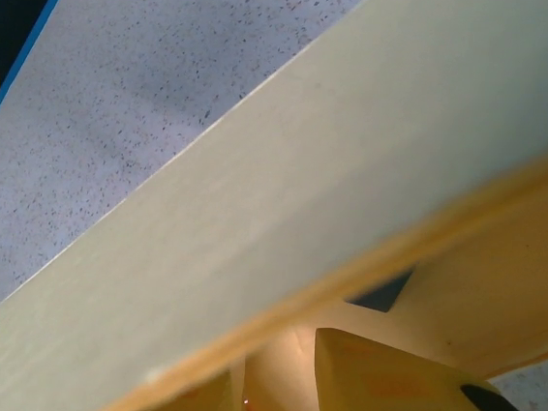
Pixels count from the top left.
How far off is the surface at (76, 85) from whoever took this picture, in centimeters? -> Around 37.2 centimeters
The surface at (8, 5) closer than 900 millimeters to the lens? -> Yes
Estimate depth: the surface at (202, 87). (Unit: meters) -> Around 0.253 meters
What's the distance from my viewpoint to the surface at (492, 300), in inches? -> Around 4.9 inches
